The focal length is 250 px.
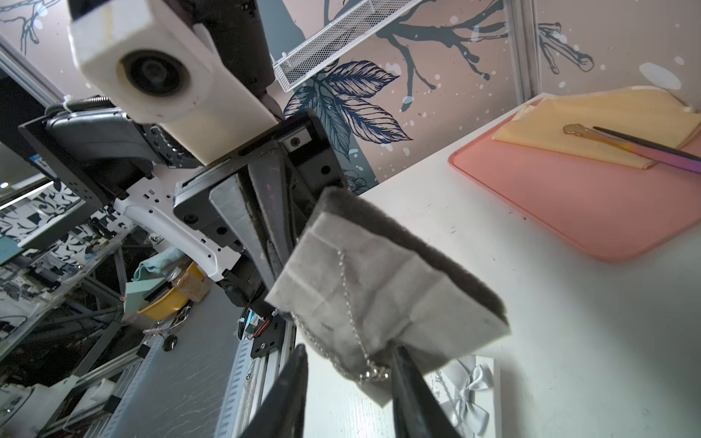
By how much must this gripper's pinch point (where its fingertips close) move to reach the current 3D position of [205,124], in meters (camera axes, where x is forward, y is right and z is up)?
(0.035, -0.077, 0.096)

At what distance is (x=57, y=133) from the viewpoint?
295 millimetres

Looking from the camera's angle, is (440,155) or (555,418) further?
(440,155)

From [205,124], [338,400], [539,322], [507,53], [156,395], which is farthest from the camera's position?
[507,53]

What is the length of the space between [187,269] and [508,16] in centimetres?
104.7

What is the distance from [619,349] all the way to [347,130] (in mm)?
624

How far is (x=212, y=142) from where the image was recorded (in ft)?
0.467

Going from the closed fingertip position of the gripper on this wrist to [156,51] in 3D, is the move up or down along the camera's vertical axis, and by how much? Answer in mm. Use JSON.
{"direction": "up", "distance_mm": 104}

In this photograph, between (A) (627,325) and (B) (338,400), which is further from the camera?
(B) (338,400)

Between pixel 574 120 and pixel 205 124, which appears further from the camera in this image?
pixel 574 120

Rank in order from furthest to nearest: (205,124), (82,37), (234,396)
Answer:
(234,396), (205,124), (82,37)

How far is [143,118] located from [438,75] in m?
0.691

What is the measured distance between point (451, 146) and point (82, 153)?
2.301 feet

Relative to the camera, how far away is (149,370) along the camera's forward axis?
0.636 m

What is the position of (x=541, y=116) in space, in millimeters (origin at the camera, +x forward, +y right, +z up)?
(527, 414, 200)

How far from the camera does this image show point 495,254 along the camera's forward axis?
0.378 meters

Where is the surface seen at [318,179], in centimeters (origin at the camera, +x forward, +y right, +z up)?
(17.2, -2.1, 2.4)

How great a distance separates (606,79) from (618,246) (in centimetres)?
36.9

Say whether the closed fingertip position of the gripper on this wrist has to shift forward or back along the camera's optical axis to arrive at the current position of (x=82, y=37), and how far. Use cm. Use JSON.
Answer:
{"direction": "back", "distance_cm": 1.8}

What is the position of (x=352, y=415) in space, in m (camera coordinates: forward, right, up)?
(0.325, 0.006, -0.245)

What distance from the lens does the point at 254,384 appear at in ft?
1.432

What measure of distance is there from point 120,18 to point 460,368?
0.340 meters

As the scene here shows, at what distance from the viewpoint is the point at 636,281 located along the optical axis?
27.2 cm

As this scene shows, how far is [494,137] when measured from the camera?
56.1 centimetres

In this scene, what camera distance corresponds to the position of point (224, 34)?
6.31 inches

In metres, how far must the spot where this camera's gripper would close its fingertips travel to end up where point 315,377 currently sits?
0.354

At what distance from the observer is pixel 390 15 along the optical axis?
514 millimetres
